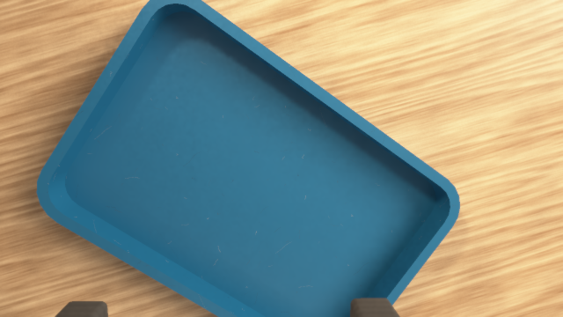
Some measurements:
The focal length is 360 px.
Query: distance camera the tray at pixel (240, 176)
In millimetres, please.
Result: That's 223mm.
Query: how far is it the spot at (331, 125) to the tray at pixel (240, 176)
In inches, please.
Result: Around 2.5in, point to point.
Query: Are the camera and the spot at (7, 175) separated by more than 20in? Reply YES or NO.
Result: NO
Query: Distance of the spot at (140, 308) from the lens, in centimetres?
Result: 23.6cm or so.
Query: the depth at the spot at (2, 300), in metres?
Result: Around 0.229m.
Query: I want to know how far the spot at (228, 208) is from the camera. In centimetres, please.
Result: Roughly 22.6cm from the viewpoint.
